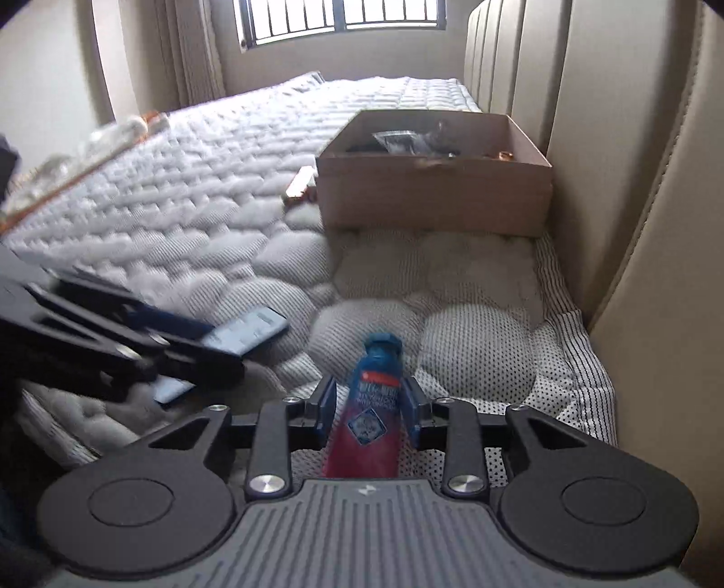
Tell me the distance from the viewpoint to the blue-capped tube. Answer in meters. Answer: 0.129 m.
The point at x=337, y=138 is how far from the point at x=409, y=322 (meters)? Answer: 0.209 m.
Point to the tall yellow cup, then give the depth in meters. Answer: I don't see the tall yellow cup anywhere in the frame.
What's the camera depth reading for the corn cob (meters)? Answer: I can't answer that: there isn't a corn cob in the photo.
